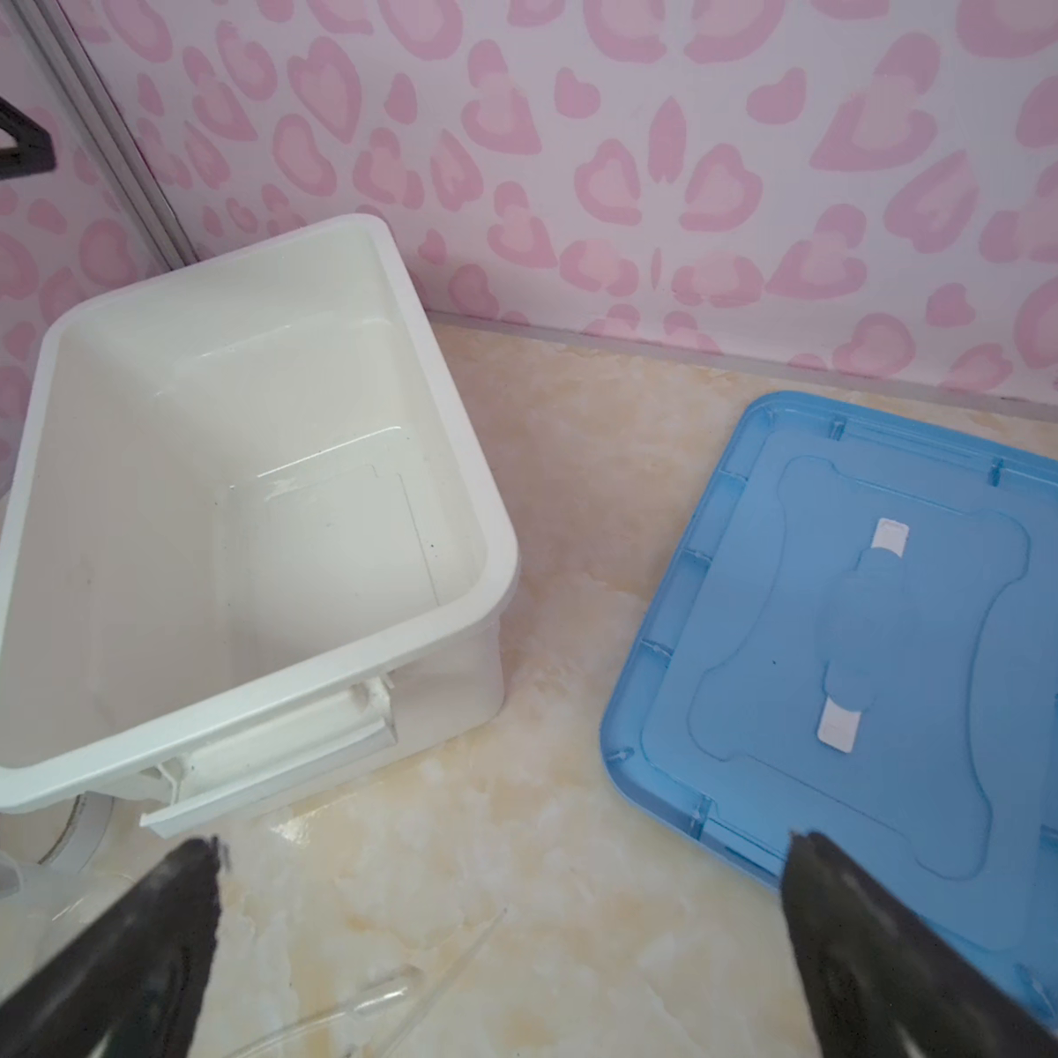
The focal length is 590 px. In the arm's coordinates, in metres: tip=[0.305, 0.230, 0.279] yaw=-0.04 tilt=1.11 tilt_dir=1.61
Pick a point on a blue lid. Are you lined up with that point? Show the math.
Blue lid: at (870, 681)
Going straight down, the gripper lands at: (573, 961)
Gap right in the image: about 0.190 m
Gap up in the image: about 0.129 m
Image right, in the arm's axes = (cos(yaw), sin(yaw)) = (cos(-0.04), sin(-0.04)) = (0.999, -0.040)
Image up, in the arm's axes = (-sin(yaw), cos(yaw)) = (0.040, 0.999)
Move = gap right * image right + gap up * image up = 0.190 * (0.999, -0.040) + 0.129 * (0.040, 0.999) = (0.195, 0.121) m
Target = tip + move = (0.305, 0.230) + (0.195, 0.121) = (0.500, 0.351) m
Length of the move = sqrt(0.195^2 + 0.121^2) = 0.229 m
Lined up (within 0.02 m)? 0.229 >= 0.02, so no
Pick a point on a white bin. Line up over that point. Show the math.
White bin: at (253, 575)
Going straight down, the gripper lands at: (573, 961)
Gap right in the image: about -0.233 m
Gap up in the image: about 0.241 m
Image right, in the arm's axes = (cos(yaw), sin(yaw)) = (cos(-0.04), sin(-0.04)) = (0.999, -0.040)
Image up, in the arm's axes = (-sin(yaw), cos(yaw)) = (0.040, 0.999)
Move = gap right * image right + gap up * image up = -0.233 * (0.999, -0.040) + 0.241 * (0.040, 0.999) = (-0.223, 0.250) m
Target = tip + move = (0.305, 0.230) + (-0.223, 0.250) = (0.082, 0.480) m
Length of the move = sqrt((-0.223)^2 + 0.250^2) = 0.335 m
Lined up before moving (within 0.02 m)? 0.335 >= 0.02, so no
